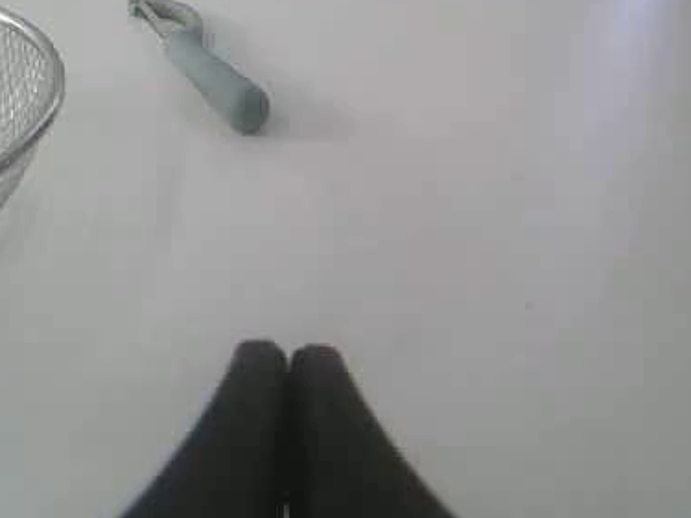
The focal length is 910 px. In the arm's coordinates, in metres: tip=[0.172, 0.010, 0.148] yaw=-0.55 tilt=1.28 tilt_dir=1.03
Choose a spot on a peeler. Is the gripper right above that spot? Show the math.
Peeler: pixel (203, 61)
Spot straight below the gripper: below the image
Offset right in the image ≈ -0.048 m
Offset up in the image ≈ 0.348 m
Image right, in the arm's axes = (cos(yaw), sin(yaw)) = (cos(-0.55), sin(-0.55)) = (0.853, -0.523)
Image up, in the arm's axes = (-sin(yaw), cos(yaw)) = (0.523, 0.853)
Move = offset right × image right + offset up × image up = -0.048 × (0.853, -0.523) + 0.348 × (0.523, 0.853) = (0.141, 0.322) m
Target = tip + move = (0.172, 0.010) + (0.141, 0.322) = (0.313, 0.332) m
Distance to move = √(0.141² + 0.322²) = 0.352 m
Lined up (within 0.02 m)? 0.352 ≥ 0.02, so no
